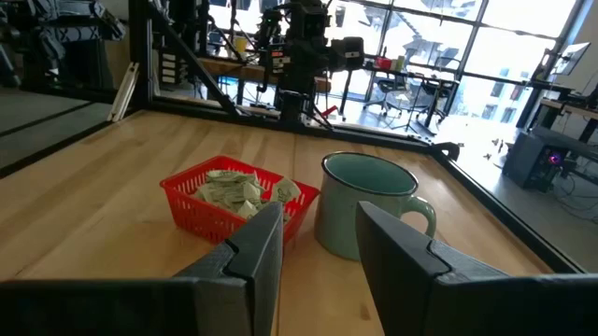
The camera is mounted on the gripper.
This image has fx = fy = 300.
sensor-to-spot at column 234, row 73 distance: 1.65 metres
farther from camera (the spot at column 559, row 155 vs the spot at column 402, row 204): The spot at column 559, row 155
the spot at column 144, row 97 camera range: 0.70 metres
